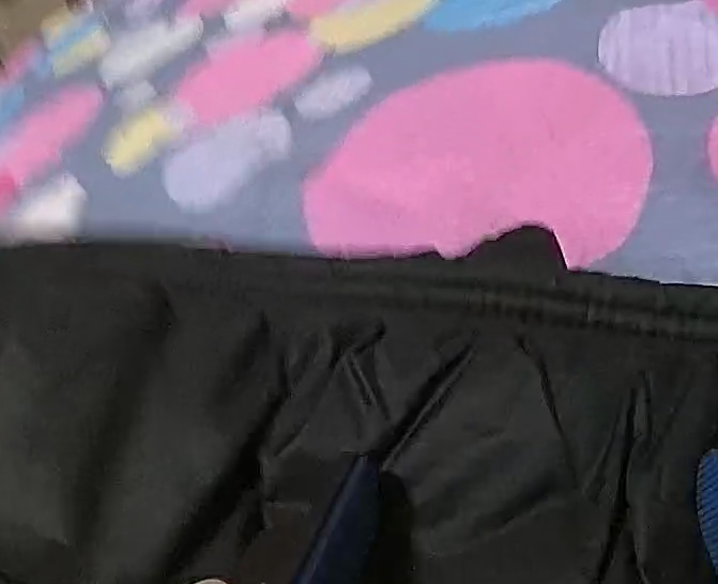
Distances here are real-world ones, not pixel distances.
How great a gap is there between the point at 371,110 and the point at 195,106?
16.1cm

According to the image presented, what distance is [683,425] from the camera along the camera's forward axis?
0.14 meters

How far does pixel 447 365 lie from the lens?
0.571ft

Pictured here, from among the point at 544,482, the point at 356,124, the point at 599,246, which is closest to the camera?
the point at 544,482

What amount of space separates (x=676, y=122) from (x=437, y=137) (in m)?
0.12

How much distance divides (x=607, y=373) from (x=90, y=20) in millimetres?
889

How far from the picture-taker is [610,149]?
26.6cm

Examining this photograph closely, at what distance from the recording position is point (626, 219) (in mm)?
236

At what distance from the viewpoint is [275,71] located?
0.44 meters

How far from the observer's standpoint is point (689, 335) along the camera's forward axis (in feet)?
0.51

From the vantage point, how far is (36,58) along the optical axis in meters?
0.79

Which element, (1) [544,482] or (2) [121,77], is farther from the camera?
(2) [121,77]

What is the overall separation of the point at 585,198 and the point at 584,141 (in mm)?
39

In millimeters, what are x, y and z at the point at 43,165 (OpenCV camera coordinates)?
(-269, -102, 498)

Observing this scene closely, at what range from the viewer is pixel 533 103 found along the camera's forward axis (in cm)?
30.7

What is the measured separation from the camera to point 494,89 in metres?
0.33

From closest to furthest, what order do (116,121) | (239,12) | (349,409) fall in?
(349,409), (116,121), (239,12)

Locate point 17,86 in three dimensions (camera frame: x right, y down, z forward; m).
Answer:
(-0.453, -0.253, 0.735)

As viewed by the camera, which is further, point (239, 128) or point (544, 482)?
point (239, 128)

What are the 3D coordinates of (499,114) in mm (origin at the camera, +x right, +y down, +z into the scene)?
(66, -87, 311)

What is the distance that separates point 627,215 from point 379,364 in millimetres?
122

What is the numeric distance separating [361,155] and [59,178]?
0.27 m
